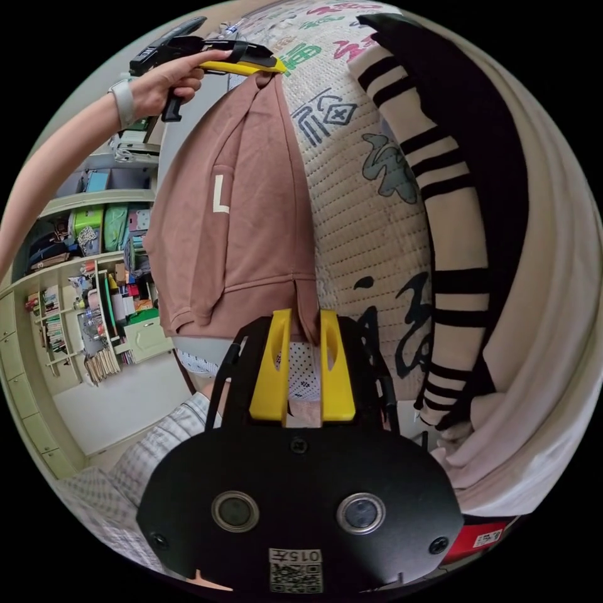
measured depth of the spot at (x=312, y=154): 5 in
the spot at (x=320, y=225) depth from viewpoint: 6 in
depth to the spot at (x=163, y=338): 58 in
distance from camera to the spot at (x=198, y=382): 72 in
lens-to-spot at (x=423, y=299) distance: 4 in
